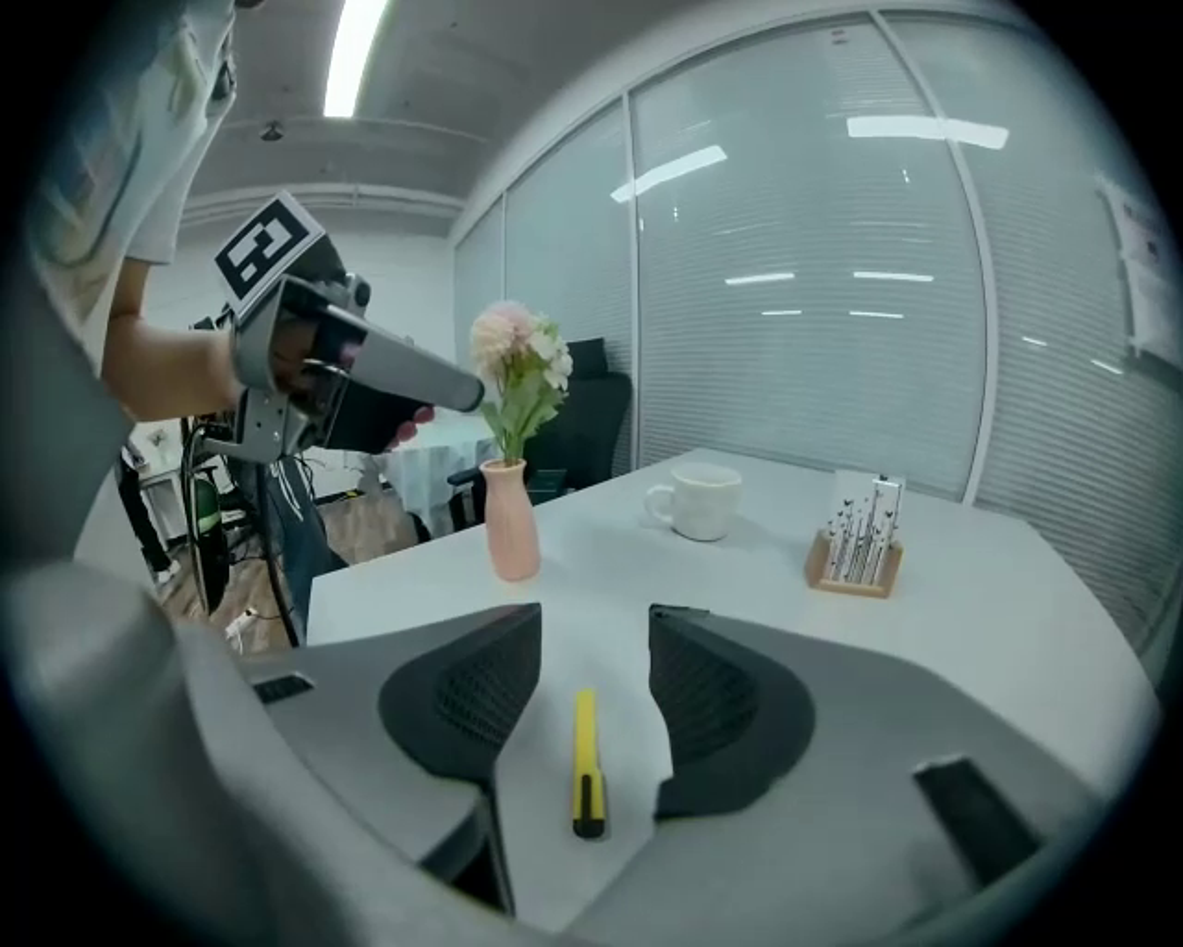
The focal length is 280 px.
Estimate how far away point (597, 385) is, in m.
1.104
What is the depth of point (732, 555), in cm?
33.3
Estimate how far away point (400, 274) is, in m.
2.121
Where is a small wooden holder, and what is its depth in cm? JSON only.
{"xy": [816, 566], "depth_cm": 26.0}
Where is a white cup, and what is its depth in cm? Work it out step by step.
Position in the image: (699, 504)
Opposite edges: (651, 489), (735, 510)
Span in pixels = sqrt((735 - 651)**2 + (510 - 489)**2) = 87 px
Physical span ~ 11.9 cm
Distance = focal length * physical span / span in pixels = 280 * 11.9 / 87 = 38.3 cm
